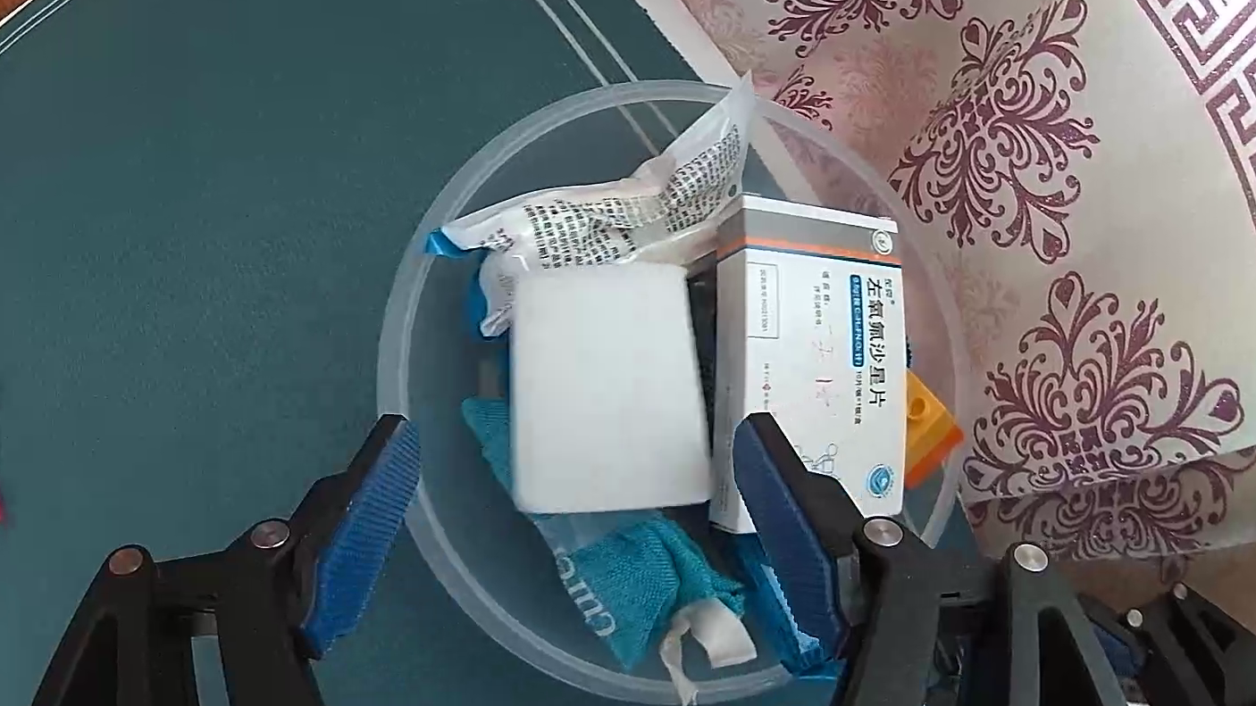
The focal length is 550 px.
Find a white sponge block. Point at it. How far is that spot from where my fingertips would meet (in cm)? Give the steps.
Where the fingertips would meet: at (580, 418), depth ≈ 13.1 cm
White sponge block: at (608, 408), depth ≈ 12.3 cm
Forward = object depth − fingertip depth = 12.3 − 13.1 = -0.8 cm
Right of the fingertips ≈ 0.7 cm
Down from the fingertips ≈ -0.5 cm
Total distance = √(forward² + right² + down²) = √((-0.8)² + 0.7² + (-0.5)²) = 1.2 cm
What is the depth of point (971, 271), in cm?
20.8
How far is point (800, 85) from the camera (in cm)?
31.1
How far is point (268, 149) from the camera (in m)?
0.201
